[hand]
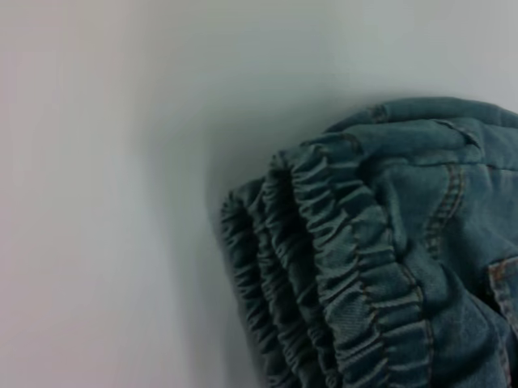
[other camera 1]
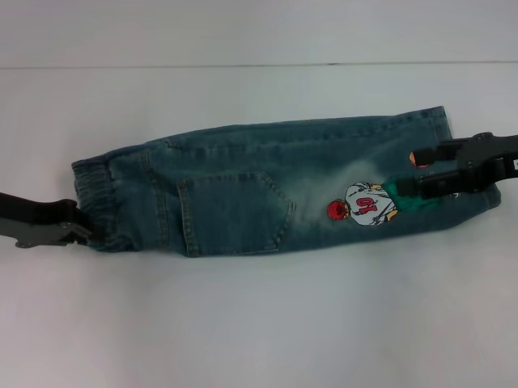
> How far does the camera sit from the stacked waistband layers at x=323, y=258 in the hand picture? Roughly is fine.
around 170 mm
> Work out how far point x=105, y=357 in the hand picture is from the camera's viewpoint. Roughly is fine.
around 158 mm
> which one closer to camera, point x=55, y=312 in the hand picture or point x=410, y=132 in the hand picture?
point x=55, y=312 in the hand picture
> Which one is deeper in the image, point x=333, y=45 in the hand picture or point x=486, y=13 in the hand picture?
point x=486, y=13 in the hand picture
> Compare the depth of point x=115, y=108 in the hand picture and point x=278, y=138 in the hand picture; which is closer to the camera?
point x=115, y=108 in the hand picture
